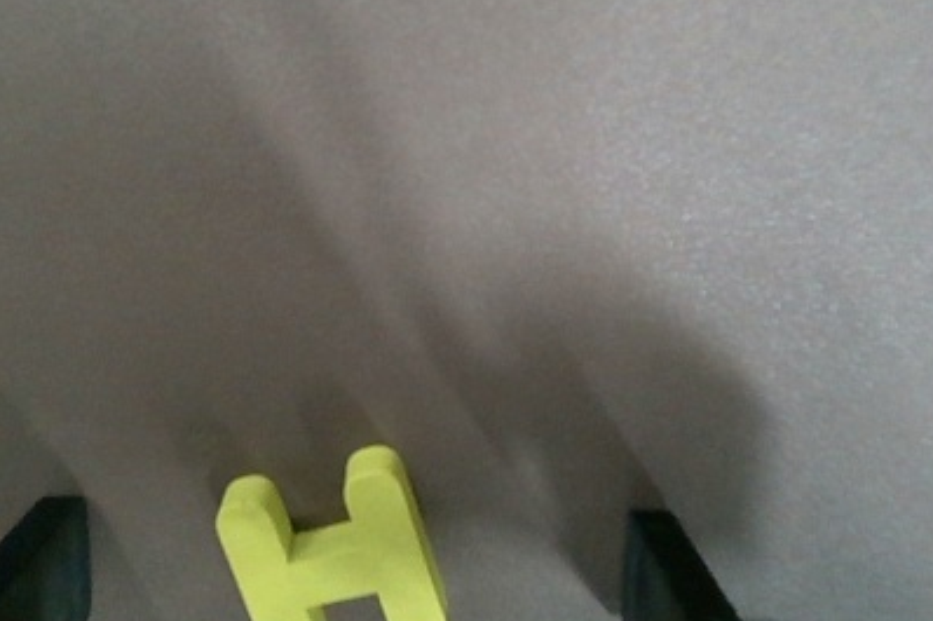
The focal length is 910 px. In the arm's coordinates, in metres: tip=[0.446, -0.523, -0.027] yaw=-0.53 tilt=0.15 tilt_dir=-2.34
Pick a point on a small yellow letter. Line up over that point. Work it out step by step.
Small yellow letter: at (291, 572)
Where the gripper would land: (358, 550)
Error right in the image ≈ -0.008 m
Error up in the image ≈ 0.013 m (as if seen from straight overhead; perspective puts the point's pixel below the landing spot)
Image right, in the arm's axes = (cos(yaw), sin(yaw)) = (cos(-0.53), sin(-0.53)) = (0.863, -0.506)
Image up, in the arm's axes = (-sin(yaw), cos(yaw)) = (0.506, 0.863)
Move = error right * image right + error up * image up = -0.008 * (0.863, -0.506) + 0.013 * (0.506, 0.863) = (0.000, 0.015) m
Target = tip + move = (0.446, -0.523) + (0.000, 0.015) = (0.446, -0.508) m
Distance to move = sqrt(0.000^2 + 0.015^2) = 0.015 m
Lined up to begin with (within 0.02 m)? 0.015 < 0.02, so yes
